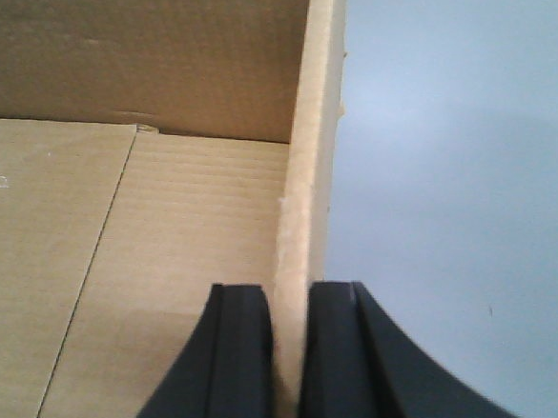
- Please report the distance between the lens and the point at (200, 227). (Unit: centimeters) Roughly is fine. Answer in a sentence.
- It's roughly 31 cm from the lens.
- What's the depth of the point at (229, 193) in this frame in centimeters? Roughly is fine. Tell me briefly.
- 33 cm.
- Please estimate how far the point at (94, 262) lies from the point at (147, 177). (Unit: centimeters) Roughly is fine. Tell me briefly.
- Around 7 cm.
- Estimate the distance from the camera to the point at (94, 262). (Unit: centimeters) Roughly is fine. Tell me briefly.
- 31 cm, roughly.
